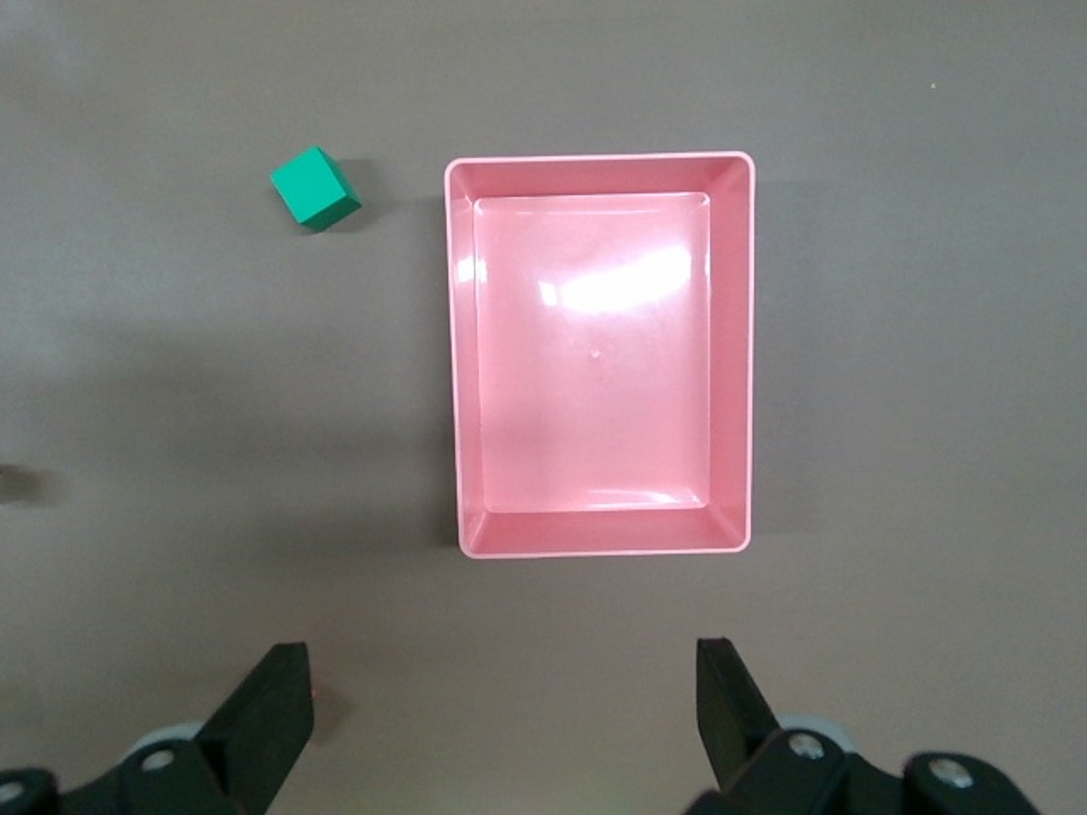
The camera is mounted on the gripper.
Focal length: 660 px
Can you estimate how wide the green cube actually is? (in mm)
54

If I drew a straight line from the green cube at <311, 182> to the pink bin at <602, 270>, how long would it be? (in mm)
264

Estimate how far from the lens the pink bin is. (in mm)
609

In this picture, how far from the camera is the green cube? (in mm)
555

